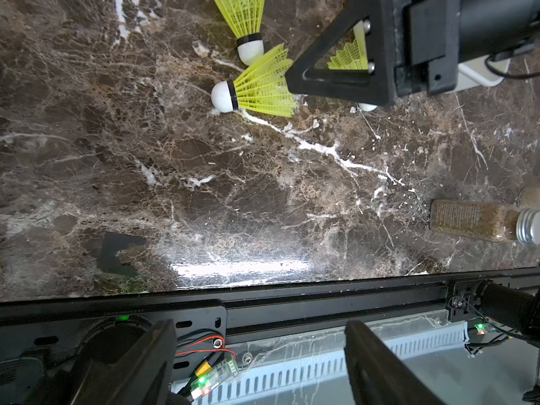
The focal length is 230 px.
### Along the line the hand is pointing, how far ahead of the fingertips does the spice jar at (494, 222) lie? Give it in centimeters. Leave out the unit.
19.5

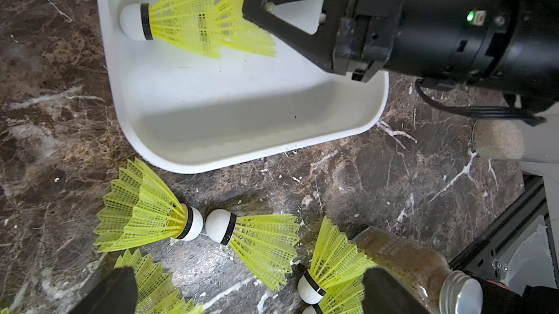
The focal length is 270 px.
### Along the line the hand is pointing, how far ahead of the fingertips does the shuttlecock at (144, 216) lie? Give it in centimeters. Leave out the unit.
7.8

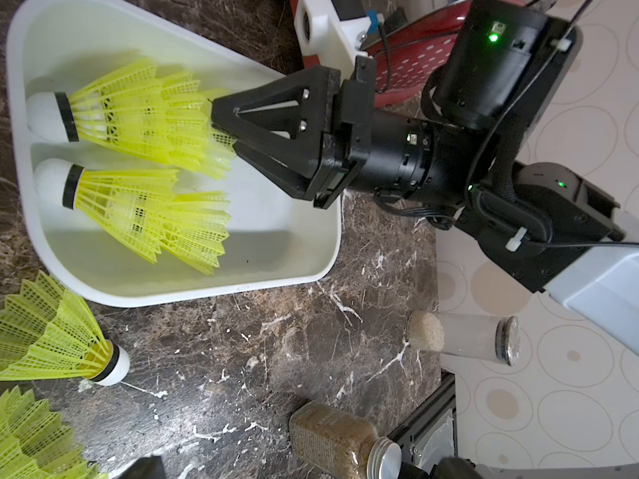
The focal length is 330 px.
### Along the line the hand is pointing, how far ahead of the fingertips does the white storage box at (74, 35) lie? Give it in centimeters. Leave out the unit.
16.3

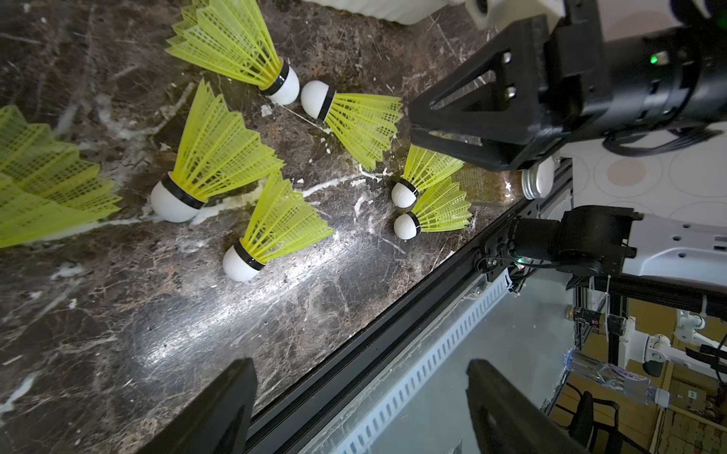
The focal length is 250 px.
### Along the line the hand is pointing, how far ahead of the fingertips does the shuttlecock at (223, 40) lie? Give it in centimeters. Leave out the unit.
11.0

